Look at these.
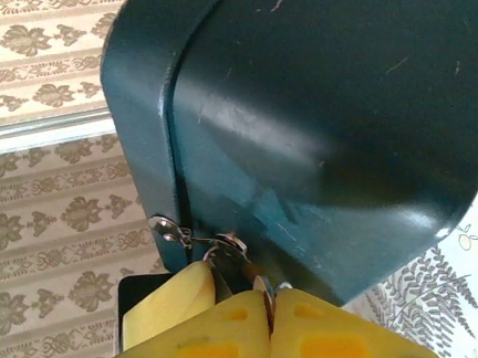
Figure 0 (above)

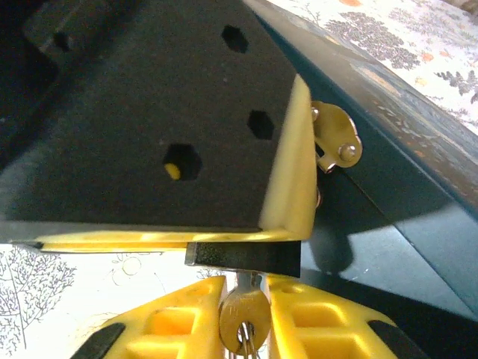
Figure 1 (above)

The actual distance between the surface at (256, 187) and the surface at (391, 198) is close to 45 millimetres.
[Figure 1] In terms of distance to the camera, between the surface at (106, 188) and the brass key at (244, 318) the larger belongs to the brass key at (244, 318).
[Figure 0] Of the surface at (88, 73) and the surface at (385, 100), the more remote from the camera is the surface at (88, 73).
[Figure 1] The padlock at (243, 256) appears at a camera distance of 71 millimetres.
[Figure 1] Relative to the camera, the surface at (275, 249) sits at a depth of 76 millimetres.
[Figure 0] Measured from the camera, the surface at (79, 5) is 636 millimetres away.
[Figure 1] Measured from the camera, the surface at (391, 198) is 73 millimetres away.
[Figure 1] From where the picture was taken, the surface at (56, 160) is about 32 millimetres away.
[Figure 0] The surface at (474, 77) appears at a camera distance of 71 millimetres.
